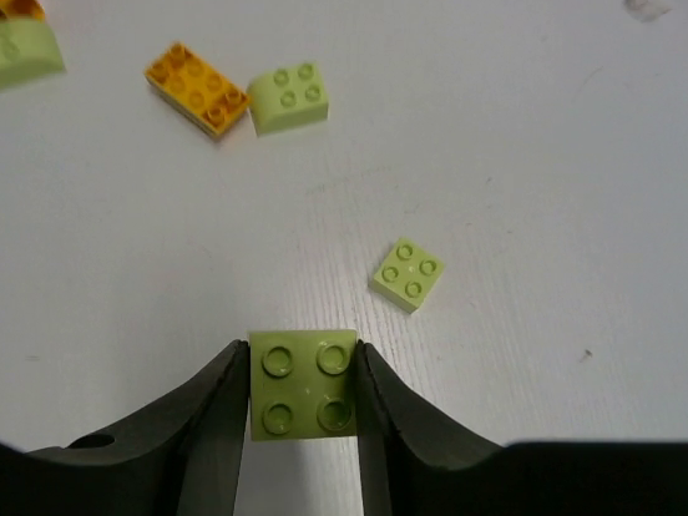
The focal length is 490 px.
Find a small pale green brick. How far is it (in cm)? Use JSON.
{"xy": [15, 50], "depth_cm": 30.0}
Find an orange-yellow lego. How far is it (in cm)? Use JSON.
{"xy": [190, 84], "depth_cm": 30.3}
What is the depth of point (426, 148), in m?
0.322
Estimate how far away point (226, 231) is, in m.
0.303
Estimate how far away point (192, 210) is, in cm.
30.5
